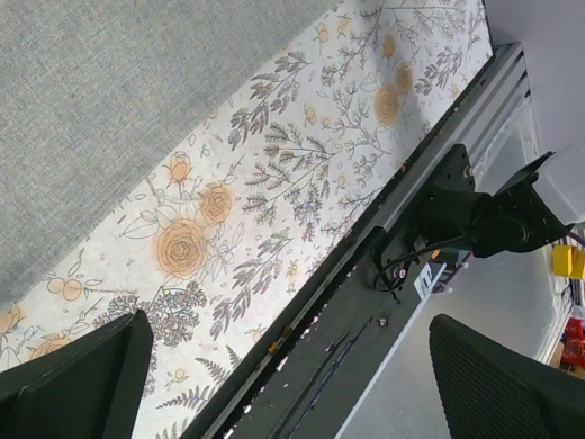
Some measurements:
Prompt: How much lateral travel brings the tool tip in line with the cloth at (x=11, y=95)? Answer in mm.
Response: Best guess: 146 millimeters left.

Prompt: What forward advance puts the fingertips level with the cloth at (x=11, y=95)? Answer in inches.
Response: 5.7 inches forward.

